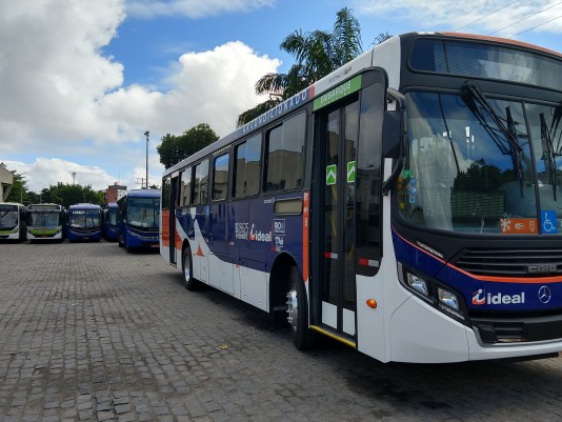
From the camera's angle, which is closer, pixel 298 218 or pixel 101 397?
pixel 101 397

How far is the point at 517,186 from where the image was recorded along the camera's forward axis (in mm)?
4548

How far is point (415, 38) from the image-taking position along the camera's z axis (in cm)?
468

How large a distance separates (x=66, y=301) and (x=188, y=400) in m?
6.94

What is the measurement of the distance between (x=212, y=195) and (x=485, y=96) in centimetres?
667

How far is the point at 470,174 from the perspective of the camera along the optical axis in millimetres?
4454

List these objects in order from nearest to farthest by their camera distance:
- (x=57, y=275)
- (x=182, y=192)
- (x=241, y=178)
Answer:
(x=241, y=178)
(x=182, y=192)
(x=57, y=275)

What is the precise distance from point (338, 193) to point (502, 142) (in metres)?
1.74

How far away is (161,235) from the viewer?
644 inches

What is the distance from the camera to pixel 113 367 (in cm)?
594

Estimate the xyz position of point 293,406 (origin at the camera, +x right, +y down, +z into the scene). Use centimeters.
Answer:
(11, 177, 466)

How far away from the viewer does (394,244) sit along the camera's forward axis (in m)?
4.45

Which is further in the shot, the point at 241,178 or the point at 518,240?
the point at 241,178

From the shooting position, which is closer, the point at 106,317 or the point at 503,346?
the point at 503,346

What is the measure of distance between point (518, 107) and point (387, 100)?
122 centimetres

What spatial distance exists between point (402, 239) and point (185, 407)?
2.46m

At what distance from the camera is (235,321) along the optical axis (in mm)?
8694

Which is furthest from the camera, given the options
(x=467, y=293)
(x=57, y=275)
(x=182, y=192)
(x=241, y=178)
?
(x=57, y=275)

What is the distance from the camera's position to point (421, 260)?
14.1ft

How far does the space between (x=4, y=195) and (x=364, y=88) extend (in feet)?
198

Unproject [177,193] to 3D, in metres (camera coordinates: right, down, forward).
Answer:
(-2.77, -0.48, 13.89)

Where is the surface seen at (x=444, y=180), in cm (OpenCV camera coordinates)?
(140, -26, 443)

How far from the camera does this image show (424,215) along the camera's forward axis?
4378mm
